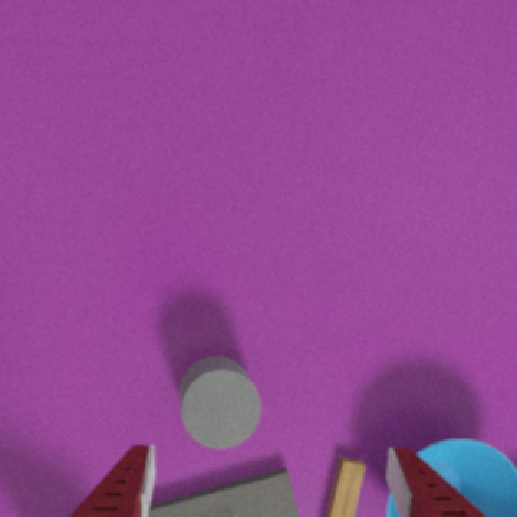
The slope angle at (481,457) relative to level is 58°.
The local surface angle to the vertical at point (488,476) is 36°.
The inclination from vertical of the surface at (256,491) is 90°.
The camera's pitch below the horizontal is 81°.
